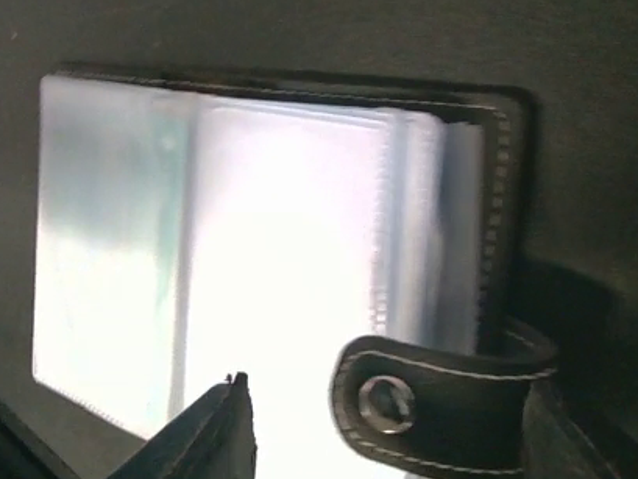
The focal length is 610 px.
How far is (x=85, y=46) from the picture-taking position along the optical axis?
0.190 meters

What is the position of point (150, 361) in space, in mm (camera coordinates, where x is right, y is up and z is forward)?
(-44, -32, 168)

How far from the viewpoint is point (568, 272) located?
4.18 inches

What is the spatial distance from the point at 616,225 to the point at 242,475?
0.072 meters

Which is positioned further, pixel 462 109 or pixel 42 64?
pixel 42 64

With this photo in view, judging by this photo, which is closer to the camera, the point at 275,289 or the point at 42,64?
the point at 275,289

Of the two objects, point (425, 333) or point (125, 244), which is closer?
point (425, 333)

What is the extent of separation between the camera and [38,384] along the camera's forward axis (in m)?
0.231

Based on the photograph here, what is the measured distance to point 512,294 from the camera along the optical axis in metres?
0.113

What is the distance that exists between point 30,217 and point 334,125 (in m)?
0.144

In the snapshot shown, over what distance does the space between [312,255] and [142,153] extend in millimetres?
60

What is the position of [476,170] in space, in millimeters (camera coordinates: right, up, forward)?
(29, 12, 109)

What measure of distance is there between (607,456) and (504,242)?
5.2 centimetres

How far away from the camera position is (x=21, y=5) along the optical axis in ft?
0.691

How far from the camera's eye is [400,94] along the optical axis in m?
0.123

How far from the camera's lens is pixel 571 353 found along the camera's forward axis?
0.108 metres

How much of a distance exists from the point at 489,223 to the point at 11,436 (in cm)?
21.9

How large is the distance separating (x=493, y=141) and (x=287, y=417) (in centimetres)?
7.4

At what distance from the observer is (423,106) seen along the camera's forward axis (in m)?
0.119

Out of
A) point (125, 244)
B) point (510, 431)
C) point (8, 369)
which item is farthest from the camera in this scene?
point (8, 369)

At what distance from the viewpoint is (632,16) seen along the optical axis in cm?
9.4

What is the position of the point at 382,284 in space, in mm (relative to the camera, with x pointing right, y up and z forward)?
(12, -9, 117)

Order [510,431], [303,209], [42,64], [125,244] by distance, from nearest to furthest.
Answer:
[510,431], [303,209], [125,244], [42,64]
